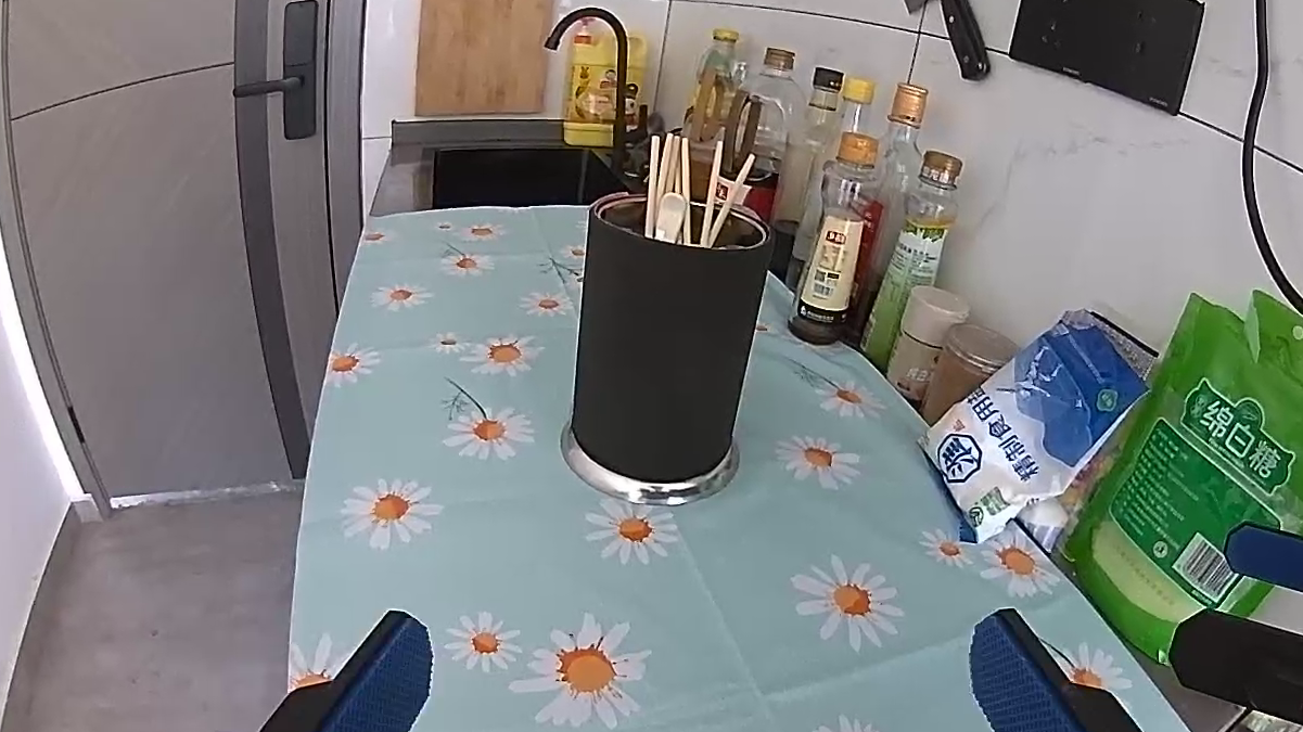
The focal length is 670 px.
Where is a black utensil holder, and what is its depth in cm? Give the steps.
Pixel: (665, 348)
Edges: (578, 340), (748, 360)
Size in the image = sqrt((748 - 578)**2 + (360 - 340)**2) = 171 px
Real size ~ 9.9 cm
Depth = focal length * real size / size in the image = 670 * 9.9 / 171 = 38.8 cm
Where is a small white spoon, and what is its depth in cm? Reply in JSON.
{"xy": [672, 216], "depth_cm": 39.7}
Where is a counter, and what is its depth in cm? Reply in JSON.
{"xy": [704, 639], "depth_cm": 33.0}
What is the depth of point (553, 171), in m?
1.183
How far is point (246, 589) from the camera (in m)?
1.226
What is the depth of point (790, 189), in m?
0.697
